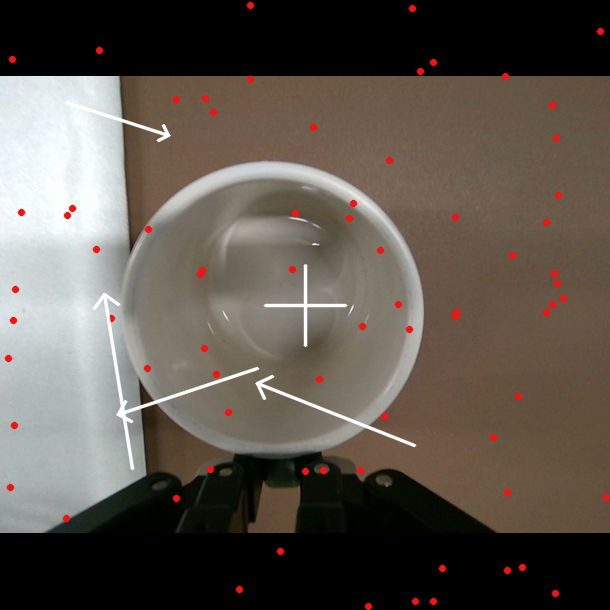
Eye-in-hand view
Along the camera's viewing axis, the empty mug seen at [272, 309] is 0.197m out.
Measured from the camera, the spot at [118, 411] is 0.214m away.
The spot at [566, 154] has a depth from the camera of 0.188m.
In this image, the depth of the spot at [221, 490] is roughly 0.106m.
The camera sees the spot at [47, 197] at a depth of 0.192m.
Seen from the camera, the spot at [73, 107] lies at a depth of 0.184m.
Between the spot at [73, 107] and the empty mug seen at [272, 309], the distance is 0.144m.
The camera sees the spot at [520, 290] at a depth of 0.202m.
